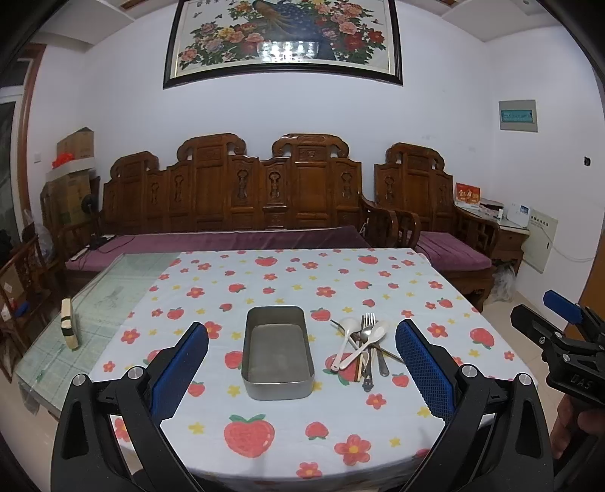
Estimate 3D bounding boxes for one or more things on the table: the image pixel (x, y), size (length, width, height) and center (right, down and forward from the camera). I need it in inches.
gray metal tray: [277, 364]; [8.5, 5.3, 2.2]; [-2.0, 7.8, 16.4] in

